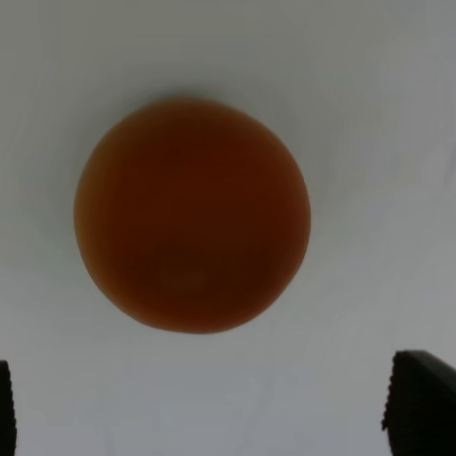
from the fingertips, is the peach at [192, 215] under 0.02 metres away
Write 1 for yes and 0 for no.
0
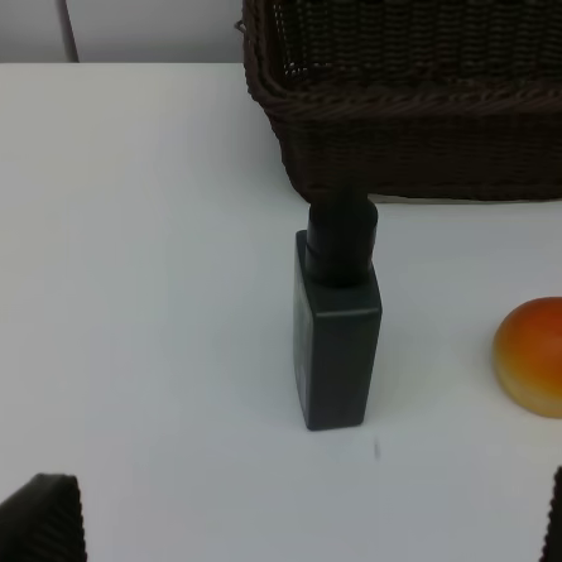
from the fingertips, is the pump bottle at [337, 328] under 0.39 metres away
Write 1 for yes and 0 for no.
1
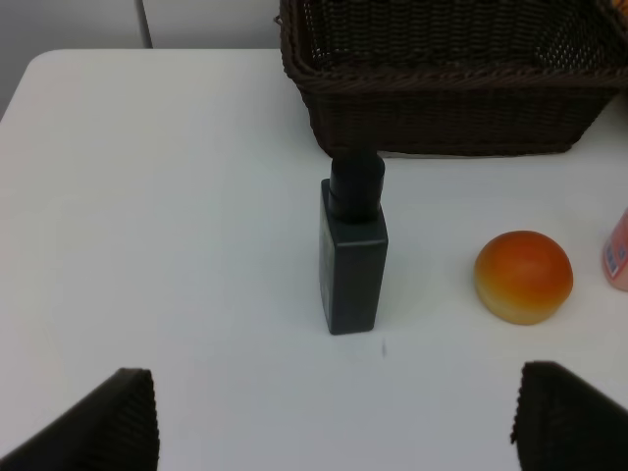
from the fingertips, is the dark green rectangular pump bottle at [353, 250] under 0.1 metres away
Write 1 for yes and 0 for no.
0
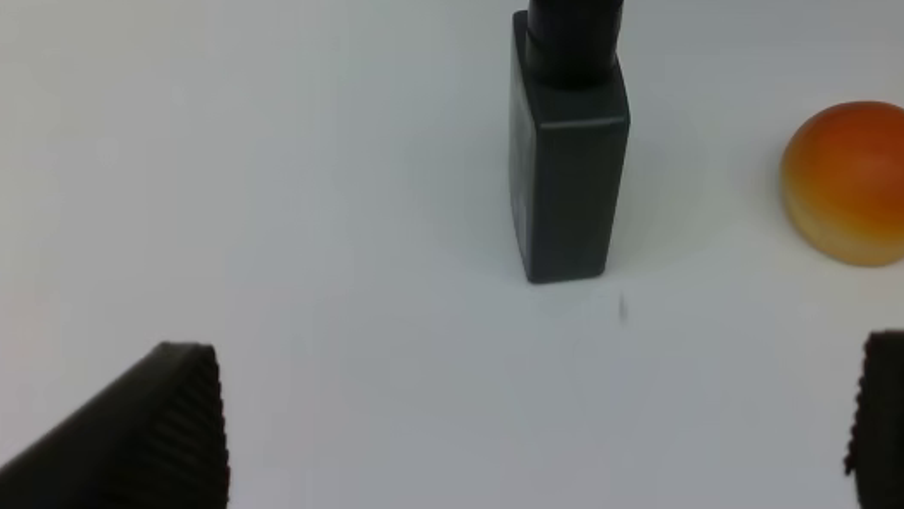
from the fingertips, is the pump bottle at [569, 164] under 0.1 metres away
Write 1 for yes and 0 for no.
0
